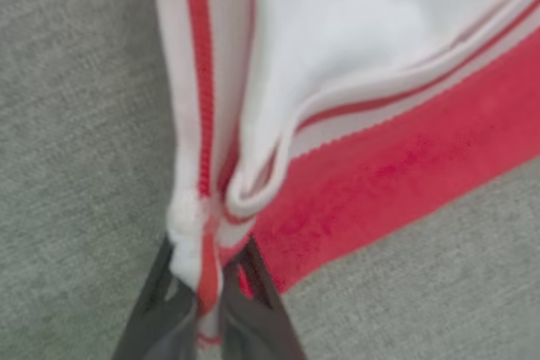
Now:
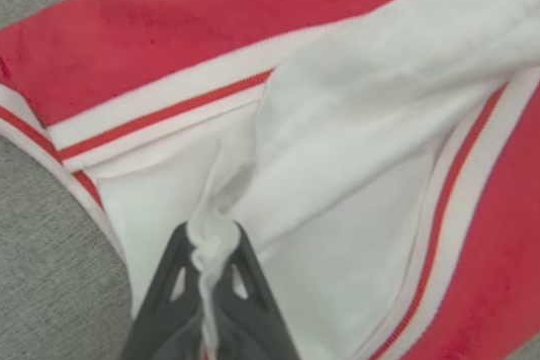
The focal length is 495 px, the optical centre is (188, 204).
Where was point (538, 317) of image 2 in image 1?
out of view
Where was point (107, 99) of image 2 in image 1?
out of view
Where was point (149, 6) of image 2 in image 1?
out of view
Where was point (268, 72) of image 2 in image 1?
out of view
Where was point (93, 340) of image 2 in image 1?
out of view
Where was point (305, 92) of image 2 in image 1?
out of view
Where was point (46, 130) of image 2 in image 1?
out of view
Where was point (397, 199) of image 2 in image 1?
out of view
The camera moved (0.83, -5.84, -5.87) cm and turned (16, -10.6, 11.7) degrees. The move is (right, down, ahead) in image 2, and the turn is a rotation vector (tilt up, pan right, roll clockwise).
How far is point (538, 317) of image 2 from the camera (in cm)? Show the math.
Match in image 1: out of view, so can't triangulate
Depth ≈ 15.8 cm
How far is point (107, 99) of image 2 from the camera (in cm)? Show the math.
Match in image 1: out of view, so can't triangulate
Depth ≈ 15.8 cm
